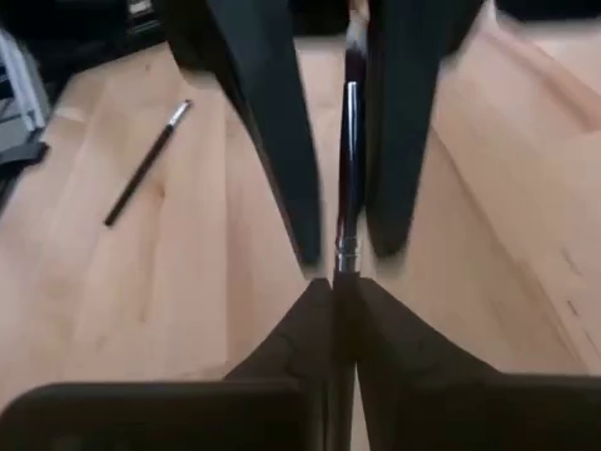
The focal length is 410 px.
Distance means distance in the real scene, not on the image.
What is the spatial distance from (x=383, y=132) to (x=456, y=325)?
0.399 ft

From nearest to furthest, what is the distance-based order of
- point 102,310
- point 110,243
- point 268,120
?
1. point 268,120
2. point 102,310
3. point 110,243

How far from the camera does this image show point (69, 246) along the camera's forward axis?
0.901 feet

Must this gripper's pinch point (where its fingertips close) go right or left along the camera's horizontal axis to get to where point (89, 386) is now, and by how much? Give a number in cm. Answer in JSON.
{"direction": "left", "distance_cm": 2.9}

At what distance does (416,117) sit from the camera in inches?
3.08

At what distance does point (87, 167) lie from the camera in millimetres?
335

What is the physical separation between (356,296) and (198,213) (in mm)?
186

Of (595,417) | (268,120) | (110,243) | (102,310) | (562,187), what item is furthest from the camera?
(110,243)

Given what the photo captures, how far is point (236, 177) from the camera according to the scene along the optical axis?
0.274 metres

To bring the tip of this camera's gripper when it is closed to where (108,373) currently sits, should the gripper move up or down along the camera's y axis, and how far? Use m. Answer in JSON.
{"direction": "down", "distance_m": 0.055}

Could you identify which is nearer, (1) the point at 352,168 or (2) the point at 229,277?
(1) the point at 352,168

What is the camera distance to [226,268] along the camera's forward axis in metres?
0.225

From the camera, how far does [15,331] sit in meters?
0.237

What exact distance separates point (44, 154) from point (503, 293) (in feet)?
1.267

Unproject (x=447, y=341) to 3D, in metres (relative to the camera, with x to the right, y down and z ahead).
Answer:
(0.026, 0.020, 0.071)

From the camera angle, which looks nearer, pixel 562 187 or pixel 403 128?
pixel 403 128

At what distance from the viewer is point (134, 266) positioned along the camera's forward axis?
0.804 ft

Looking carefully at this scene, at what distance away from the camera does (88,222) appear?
0.286m

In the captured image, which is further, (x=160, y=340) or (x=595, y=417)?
(x=160, y=340)

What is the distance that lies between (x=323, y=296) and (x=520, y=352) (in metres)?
0.108

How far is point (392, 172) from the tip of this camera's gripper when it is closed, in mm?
44

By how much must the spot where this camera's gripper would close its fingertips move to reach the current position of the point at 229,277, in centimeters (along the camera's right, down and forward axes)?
(-4.9, 0.9, 11.1)

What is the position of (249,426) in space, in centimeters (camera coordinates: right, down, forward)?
(-0.4, 1.7, 3.5)

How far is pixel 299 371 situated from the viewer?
0.060 metres

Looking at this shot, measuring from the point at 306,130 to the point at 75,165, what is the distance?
0.327m

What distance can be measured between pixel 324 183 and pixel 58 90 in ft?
1.235

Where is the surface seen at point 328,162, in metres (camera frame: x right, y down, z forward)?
(0.018, -0.040, 0.258)
